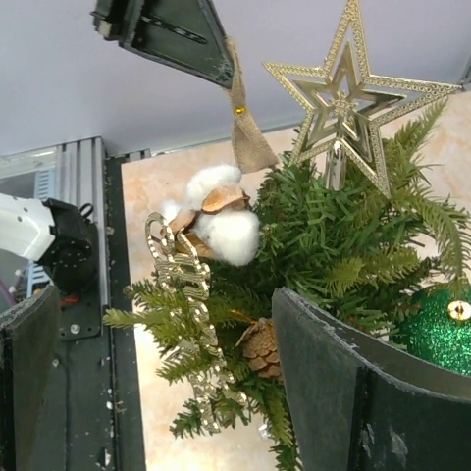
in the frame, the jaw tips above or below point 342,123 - below
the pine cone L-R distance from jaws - 0.05 m right
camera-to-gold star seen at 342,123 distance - 0.20 m
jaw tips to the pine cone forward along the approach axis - 0.03 m
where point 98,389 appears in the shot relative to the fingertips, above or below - below
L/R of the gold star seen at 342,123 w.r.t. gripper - right
